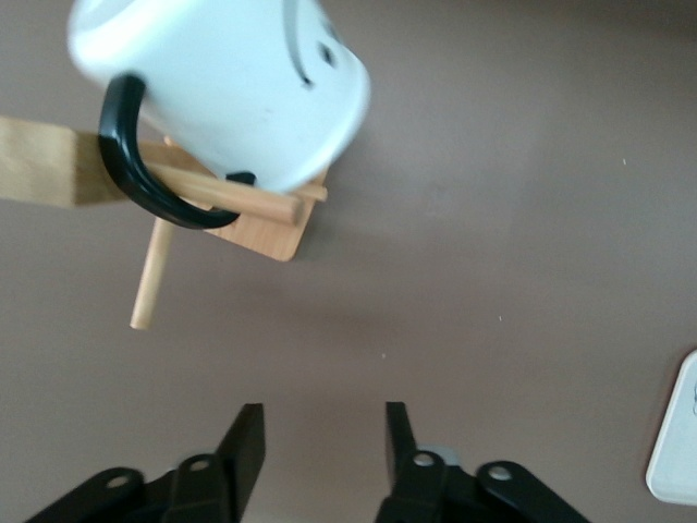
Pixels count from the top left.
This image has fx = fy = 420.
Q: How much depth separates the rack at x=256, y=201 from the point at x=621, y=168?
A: Approx. 326 millimeters
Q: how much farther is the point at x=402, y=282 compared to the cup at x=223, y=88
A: Approx. 348 millimeters
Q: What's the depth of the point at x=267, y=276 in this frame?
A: Approx. 485 millimeters
